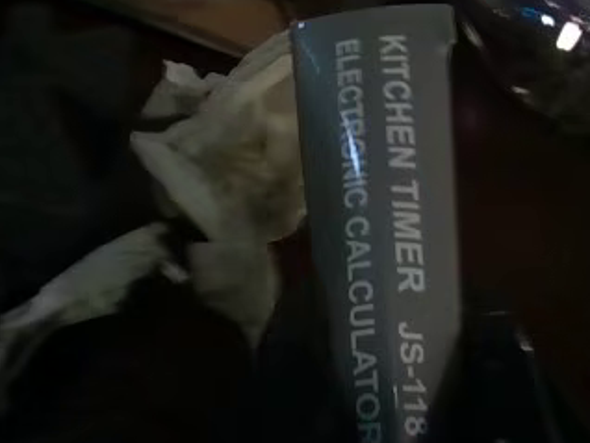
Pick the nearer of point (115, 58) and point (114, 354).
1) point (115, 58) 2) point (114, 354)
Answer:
2
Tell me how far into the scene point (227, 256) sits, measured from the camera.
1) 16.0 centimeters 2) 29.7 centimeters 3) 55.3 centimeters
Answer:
1
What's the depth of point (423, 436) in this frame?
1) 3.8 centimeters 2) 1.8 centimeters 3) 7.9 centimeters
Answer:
3
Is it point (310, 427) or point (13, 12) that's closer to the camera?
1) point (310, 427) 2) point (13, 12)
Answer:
1
